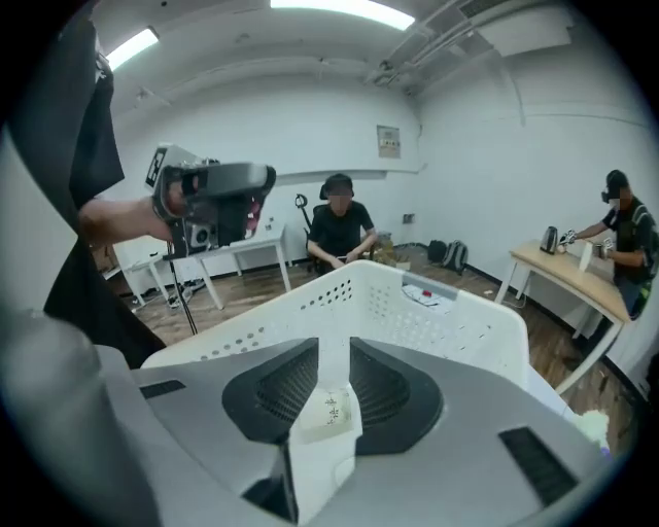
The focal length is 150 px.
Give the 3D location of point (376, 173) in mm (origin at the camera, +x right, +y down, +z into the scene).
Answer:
(767, -1482, 2341)

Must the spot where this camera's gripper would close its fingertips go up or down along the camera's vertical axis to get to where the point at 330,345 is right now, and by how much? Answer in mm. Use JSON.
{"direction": "down", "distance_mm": 105}

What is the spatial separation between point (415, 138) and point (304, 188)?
7.315 feet

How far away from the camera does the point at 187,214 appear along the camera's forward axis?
0.131 meters

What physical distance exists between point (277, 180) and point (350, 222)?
4.989ft

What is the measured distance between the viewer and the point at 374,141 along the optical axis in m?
2.097

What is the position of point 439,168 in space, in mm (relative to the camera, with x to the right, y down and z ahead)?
(1777, -1539, 2019)

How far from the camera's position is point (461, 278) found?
1.741 m

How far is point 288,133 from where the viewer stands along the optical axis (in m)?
1.797

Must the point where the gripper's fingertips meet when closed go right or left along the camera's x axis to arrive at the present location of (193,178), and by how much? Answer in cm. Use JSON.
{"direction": "left", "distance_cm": 13.2}

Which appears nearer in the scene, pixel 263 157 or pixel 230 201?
pixel 230 201

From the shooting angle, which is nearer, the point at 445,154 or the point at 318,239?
the point at 318,239

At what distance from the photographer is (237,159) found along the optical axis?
1765 mm

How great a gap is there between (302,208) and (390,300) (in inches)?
71.79

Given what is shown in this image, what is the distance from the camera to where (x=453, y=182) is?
1.860 metres

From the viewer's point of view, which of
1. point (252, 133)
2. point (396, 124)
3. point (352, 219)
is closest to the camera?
point (352, 219)

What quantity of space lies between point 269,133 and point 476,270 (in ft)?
11.600

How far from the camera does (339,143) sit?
2.013 metres

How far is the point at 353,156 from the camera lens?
2.140 metres

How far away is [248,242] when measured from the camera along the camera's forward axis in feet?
4.638

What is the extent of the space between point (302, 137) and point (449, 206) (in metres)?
2.460

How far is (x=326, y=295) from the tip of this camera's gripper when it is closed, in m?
0.137

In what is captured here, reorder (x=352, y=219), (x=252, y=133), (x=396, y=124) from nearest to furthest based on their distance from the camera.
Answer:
(x=352, y=219) → (x=252, y=133) → (x=396, y=124)

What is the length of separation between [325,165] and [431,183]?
1.824 meters

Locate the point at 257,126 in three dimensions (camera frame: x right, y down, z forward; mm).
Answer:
(-1002, -1895, 1645)

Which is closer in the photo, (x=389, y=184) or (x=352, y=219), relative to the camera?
(x=352, y=219)

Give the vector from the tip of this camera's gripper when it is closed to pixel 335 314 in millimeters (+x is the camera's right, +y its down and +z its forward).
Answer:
(16, 38, 158)
